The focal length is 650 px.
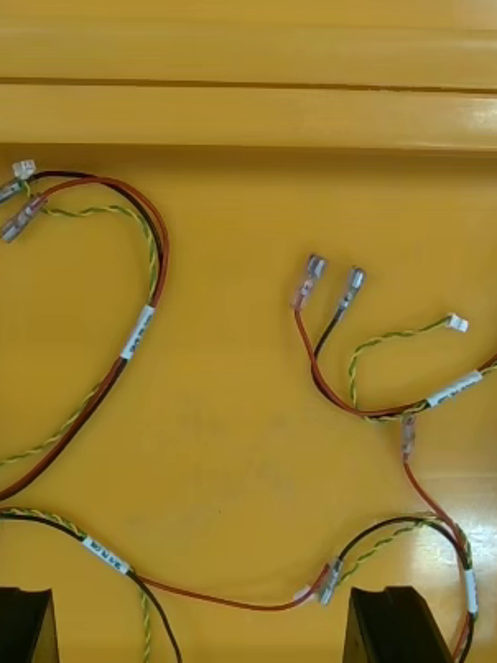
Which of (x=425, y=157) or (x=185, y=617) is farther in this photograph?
(x=185, y=617)

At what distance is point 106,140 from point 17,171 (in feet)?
0.20

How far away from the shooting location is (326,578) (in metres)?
0.30

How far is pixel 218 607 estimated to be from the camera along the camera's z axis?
0.30m

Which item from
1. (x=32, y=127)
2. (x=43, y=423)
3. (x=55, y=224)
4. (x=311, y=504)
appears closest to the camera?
(x=32, y=127)

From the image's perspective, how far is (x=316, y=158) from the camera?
0.780 ft

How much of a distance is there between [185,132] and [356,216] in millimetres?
96

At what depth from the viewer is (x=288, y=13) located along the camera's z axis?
0.22m

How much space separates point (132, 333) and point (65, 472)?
69mm

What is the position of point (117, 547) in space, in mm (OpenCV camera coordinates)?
(-57, 93, 284)

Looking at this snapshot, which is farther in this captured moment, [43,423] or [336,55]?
[43,423]

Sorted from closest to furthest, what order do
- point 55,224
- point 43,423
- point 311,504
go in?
point 55,224 → point 43,423 → point 311,504

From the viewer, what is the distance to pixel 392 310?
10.23 inches

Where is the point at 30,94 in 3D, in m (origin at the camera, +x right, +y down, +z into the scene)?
(-0.057, -0.062, 0.163)

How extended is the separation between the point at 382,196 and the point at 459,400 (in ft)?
0.30

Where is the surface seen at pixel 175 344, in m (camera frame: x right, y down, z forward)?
(-0.029, 0.005, 0.256)

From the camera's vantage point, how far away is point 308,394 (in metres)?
0.27

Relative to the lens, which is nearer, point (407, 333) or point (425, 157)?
point (425, 157)

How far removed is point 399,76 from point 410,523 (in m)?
0.20

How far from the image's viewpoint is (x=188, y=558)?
289 mm

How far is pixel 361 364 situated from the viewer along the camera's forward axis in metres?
0.27

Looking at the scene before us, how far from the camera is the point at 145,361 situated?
0.844ft

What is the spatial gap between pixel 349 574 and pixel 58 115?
232mm
